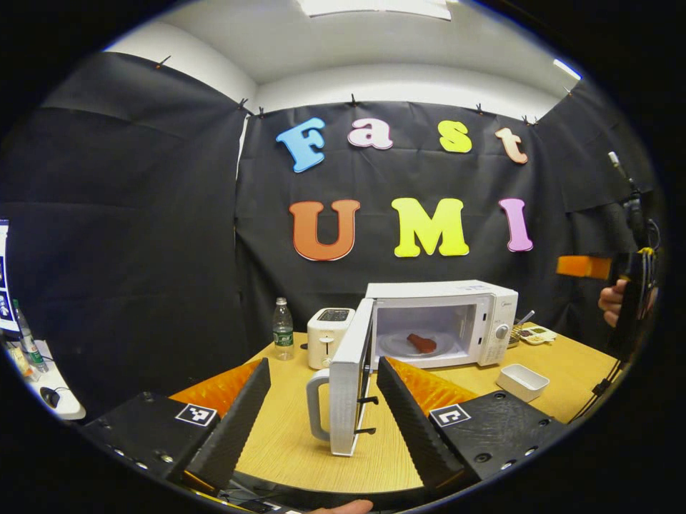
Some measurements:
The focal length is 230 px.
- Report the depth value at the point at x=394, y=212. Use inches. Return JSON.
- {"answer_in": 37.8}
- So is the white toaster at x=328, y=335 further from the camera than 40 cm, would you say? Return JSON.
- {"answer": true}
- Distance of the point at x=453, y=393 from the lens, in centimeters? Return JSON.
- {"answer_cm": 8.5}
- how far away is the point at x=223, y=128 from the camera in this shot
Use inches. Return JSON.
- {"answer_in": 32.0}
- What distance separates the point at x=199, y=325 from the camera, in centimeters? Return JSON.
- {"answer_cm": 72.7}
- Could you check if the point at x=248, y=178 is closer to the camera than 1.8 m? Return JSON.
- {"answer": true}
